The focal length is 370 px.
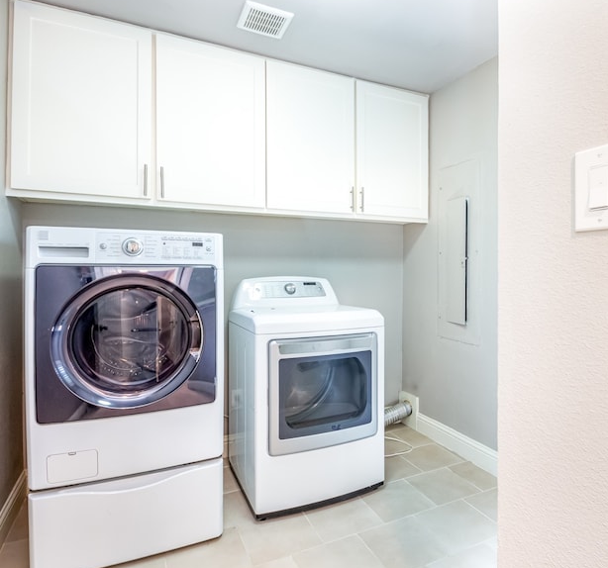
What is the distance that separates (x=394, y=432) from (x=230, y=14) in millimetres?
2685

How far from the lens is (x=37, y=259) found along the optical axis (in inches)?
51.4

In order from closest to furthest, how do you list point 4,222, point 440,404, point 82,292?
point 82,292 → point 4,222 → point 440,404

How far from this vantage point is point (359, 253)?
2698 mm

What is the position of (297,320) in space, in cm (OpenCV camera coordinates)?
(-3, 17, 170)

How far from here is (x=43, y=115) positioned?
63.6 inches

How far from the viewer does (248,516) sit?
1.74m

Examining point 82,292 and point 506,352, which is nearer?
point 506,352

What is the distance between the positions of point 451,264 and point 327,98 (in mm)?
1284

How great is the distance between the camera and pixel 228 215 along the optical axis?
2.32 metres

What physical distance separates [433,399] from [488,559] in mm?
1140

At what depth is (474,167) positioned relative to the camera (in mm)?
2230

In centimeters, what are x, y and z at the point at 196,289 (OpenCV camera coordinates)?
(-44, 2, 151)

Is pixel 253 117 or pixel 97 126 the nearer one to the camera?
pixel 97 126

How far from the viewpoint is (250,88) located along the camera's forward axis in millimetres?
2000

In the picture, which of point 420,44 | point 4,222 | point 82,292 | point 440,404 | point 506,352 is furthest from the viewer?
point 440,404

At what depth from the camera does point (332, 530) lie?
164cm

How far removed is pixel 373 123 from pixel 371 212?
554 millimetres

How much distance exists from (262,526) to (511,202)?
1670 mm

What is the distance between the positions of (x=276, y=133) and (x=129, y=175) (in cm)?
81

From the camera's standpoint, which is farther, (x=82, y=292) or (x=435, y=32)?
(x=435, y=32)

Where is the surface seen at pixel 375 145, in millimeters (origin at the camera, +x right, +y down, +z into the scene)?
(450, -867, 2333)

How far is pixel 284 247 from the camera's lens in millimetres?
2467
